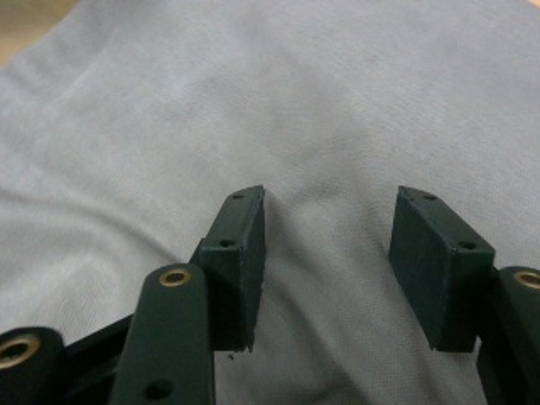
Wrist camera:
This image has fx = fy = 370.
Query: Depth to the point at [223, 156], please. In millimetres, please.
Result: 119
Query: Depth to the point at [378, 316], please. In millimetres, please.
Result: 91
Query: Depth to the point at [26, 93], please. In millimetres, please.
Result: 161
